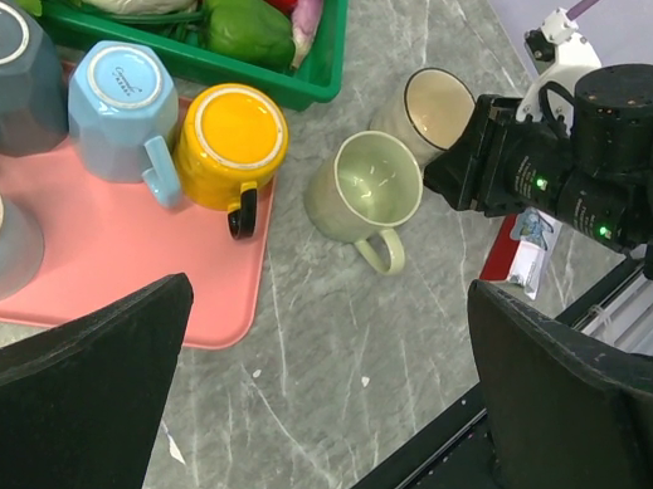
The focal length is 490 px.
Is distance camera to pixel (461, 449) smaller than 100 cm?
Yep
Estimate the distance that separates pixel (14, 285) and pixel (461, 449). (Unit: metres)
0.429 m
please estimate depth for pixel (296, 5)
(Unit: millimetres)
500 mm
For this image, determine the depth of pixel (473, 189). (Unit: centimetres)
41.8 cm
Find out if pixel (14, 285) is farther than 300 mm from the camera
Yep
